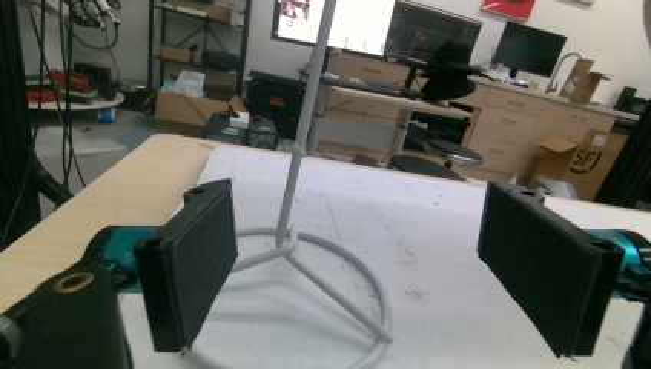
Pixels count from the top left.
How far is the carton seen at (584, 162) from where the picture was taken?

Roughly 102.0 inches

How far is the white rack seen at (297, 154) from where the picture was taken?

Roughly 7.4 inches

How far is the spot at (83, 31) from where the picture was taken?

Roughly 105.7 inches

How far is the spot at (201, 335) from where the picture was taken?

Roughly 6.7 inches

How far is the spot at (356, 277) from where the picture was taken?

Roughly 9.5 inches

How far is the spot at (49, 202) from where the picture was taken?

Roughly 44.9 inches

